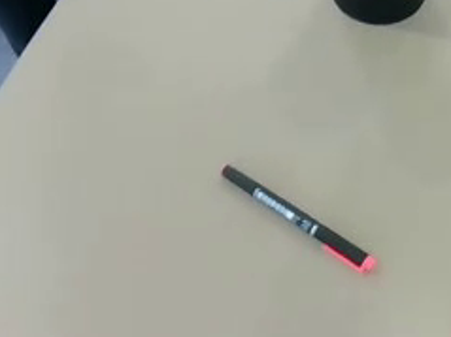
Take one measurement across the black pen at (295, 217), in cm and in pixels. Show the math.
Real span ≈ 13.4 cm
Edge pixels: (223, 169), (372, 268)
Span in the image = √((372 - 223)² + (268 - 169)²) = 179 px
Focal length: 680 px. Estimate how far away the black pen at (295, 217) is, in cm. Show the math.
Distance = focal length × real span / span in the image = 680 × 13.4 / 179 = 50.9 cm
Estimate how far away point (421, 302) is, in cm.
46.2
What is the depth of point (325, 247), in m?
0.487
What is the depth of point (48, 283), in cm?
50.2
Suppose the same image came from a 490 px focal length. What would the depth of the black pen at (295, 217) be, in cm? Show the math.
Distance = focal length × real span / span in the image = 490 × 13.4 / 179 = 36.7 cm
